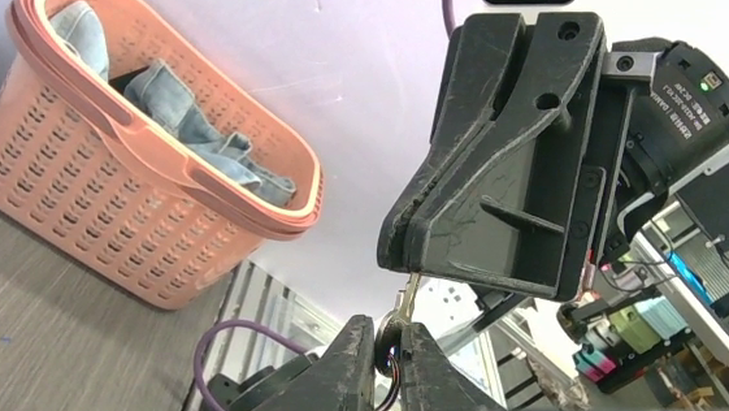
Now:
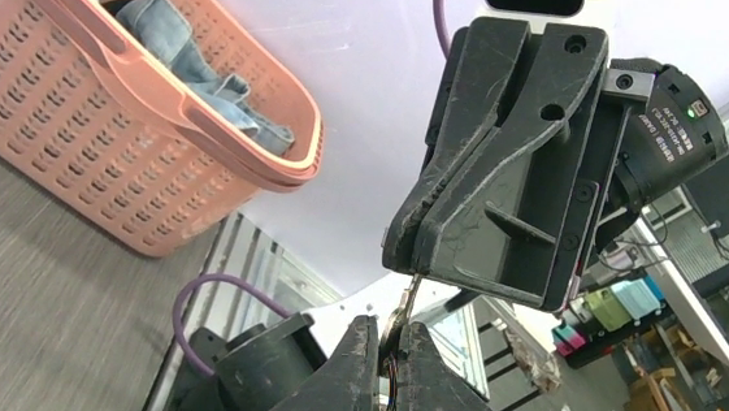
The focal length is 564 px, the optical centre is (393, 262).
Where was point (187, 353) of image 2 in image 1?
[205, 396]
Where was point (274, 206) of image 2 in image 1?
[281, 253]
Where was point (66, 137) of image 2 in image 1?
[83, 204]
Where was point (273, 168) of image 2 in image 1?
[275, 218]
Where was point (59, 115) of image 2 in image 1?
[75, 184]
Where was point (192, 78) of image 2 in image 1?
[198, 140]
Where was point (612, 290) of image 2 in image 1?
[638, 311]
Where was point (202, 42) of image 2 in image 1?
[205, 105]
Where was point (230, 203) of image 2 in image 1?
[238, 253]
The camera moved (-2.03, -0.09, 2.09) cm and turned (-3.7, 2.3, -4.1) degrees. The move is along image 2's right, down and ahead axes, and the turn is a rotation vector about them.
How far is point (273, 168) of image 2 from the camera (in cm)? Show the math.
Match in image 1: (275, 218)
Lens distortion: small
With the camera's turn undone = (275, 218) rotated by (3.7, -2.3, 4.1) degrees = (255, 171)
Shift in x = 255 - 273 = -18 px
Pixels from centre = 255 - 393 = -138 px
Depth = (focal length * move right - pixels from centre * move ahead) / shift = (564 * (-2.03) - (-138) * 2.09) / (-18) = (-1144.92 - (-288.42)) / (-18) = -856.5 / (-18) = 47.6 cm
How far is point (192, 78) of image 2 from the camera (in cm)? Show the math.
Match in image 1: (198, 140)
Lens distortion: small
With the camera's turn undone = (198, 140) rotated by (3.7, -2.3, 4.1) degrees = (180, 84)
Shift in x = 180 - 192 = -12 px
Pixels from centre = 180 - 393 = -213 px
Depth = (focal length * move right - pixels from centre * move ahead) / shift = (564 * (-2.03) - (-213) * 2.09) / (-12) = (-1144.92 - (-445.17)) / (-12) = -699.75 / (-12) = 58.3 cm
